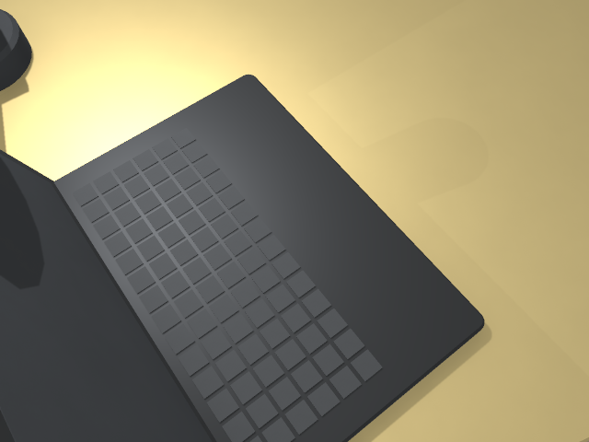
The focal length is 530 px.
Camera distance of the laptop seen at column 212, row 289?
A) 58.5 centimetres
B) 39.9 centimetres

B

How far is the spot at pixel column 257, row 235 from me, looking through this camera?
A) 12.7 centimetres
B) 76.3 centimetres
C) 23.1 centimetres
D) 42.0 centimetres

D

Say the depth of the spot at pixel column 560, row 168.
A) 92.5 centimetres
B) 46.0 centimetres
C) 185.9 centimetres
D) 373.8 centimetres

B

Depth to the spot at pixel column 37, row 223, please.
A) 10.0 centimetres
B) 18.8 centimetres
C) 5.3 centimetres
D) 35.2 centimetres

D

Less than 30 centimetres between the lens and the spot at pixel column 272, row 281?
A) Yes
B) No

B

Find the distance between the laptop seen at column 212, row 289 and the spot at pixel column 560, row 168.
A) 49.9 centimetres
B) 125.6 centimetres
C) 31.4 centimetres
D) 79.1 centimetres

C

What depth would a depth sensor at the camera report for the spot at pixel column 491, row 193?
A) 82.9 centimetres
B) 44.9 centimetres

B

